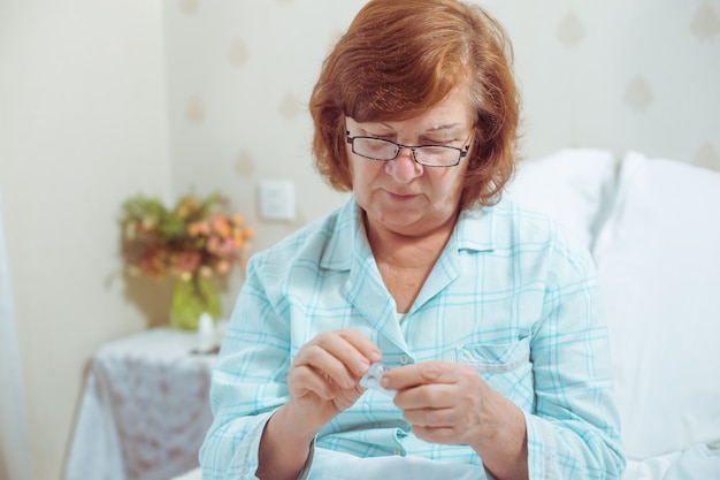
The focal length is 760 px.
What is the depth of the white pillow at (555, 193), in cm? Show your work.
Endpoints: (519, 166), (603, 221)
True span ≈ 22.2 cm
Span in the image = sqrt((603 - 519)^2 + (221 - 166)^2) = 100 px
Depth = focal length * true span / span in the image = 760 * 22.2 / 100 = 168.7 cm
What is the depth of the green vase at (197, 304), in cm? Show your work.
Endpoints: (196, 279), (196, 329)
True span ≈ 15.0 cm
Span in the image = 329 - 279 = 50 px
Depth = focal length * true span / span in the image = 760 * 15.0 / 50 = 228.0 cm
